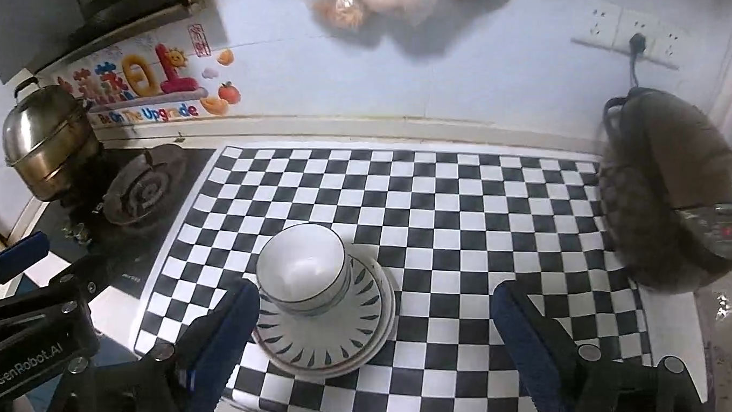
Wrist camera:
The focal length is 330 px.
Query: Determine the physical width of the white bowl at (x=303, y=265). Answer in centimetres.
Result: 10.4 centimetres
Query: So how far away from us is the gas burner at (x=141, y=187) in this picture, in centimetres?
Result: 61.7 centimetres
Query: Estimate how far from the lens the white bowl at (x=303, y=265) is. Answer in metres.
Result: 0.363 metres
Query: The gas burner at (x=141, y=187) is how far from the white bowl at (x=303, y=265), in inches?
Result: 20.5 inches
